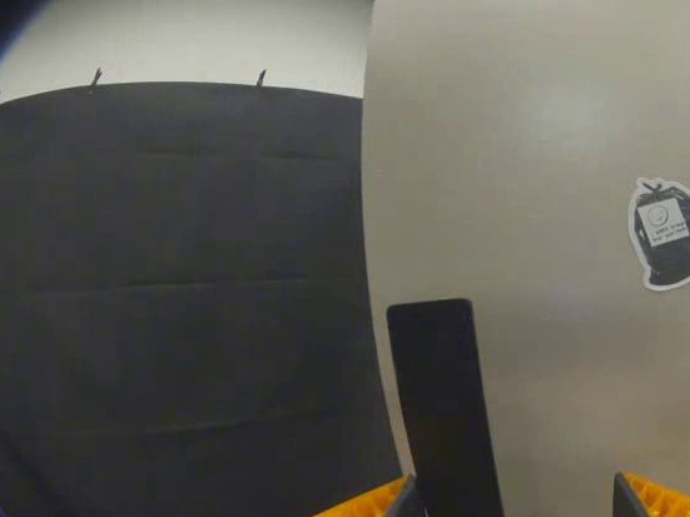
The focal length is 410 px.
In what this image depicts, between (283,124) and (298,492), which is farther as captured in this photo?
(283,124)

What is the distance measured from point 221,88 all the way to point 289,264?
0.675 m

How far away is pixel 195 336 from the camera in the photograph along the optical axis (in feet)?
2.972

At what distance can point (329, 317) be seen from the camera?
1050mm

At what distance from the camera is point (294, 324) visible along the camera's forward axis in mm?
1011

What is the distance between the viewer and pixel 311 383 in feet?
3.220

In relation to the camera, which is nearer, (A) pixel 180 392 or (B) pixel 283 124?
(A) pixel 180 392

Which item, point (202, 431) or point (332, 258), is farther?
point (332, 258)

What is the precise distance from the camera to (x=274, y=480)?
86.6 cm

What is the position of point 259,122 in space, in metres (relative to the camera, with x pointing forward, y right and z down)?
(1.145, -0.287, -0.447)

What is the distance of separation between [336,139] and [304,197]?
0.247 m

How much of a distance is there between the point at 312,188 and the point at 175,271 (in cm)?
44.6

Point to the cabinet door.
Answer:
(668, 316)

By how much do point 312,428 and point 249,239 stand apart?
1.775ft

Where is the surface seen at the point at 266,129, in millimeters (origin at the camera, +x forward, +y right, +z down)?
(1145, -263, -419)

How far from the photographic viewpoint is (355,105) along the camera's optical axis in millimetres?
1289

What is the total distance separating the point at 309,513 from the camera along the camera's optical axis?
2.826 ft

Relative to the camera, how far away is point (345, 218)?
3.758ft
